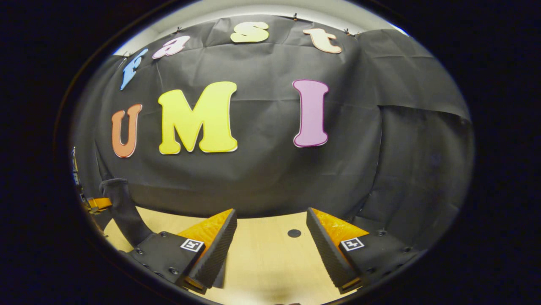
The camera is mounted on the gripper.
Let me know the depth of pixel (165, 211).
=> roughly 50.5 centimetres
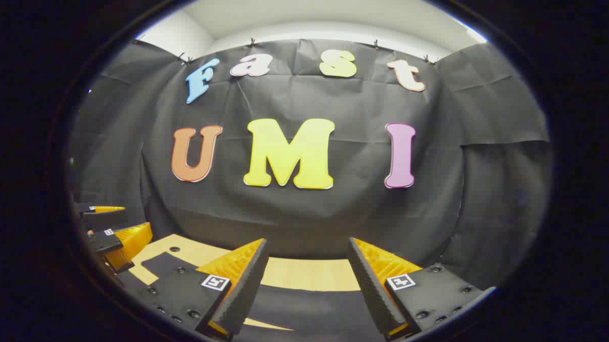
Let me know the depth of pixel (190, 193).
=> roughly 61.1 centimetres
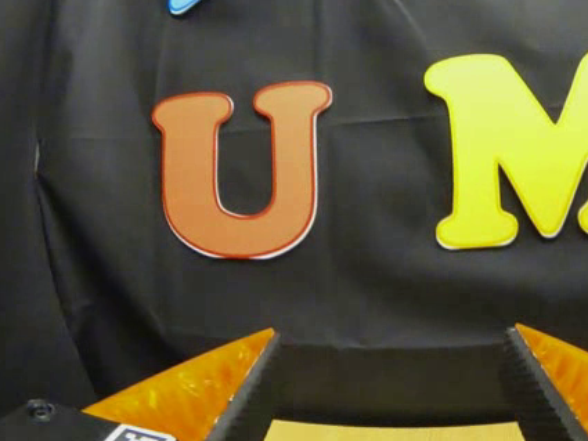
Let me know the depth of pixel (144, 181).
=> roughly 69.6 centimetres
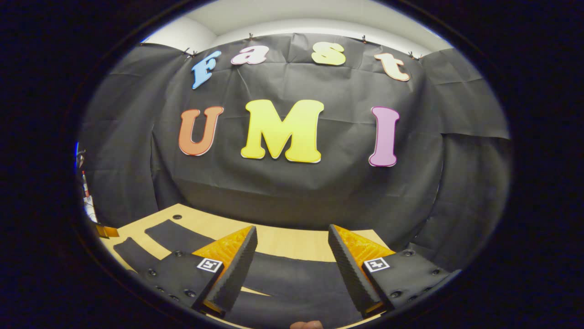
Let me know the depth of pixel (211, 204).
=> roughly 68.7 centimetres
